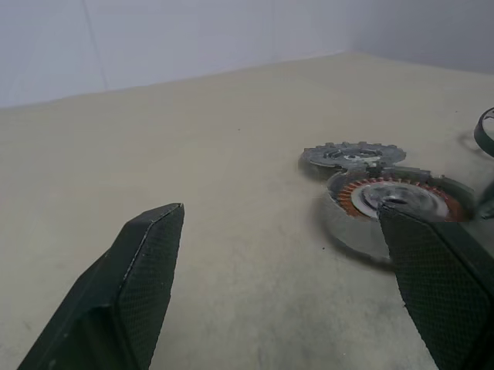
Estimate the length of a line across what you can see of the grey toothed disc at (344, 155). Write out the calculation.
Physical span ≈ 9.2 cm
Endpoints: (302, 155), (405, 155)
Apparent span = 405 − 302 = 103 px
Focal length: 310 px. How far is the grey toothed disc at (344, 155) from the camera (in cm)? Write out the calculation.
Depth = focal length × physical span ÷ apparent span = 310 × 9.2 ÷ 103 = 27.7 cm
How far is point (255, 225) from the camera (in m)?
0.219
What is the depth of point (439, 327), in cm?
7.1
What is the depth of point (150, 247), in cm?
7.2
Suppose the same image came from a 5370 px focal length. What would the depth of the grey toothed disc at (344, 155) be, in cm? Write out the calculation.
Depth = focal length × physical span ÷ apparent span = 5370 × 9.2 ÷ 103 = 479.7 cm
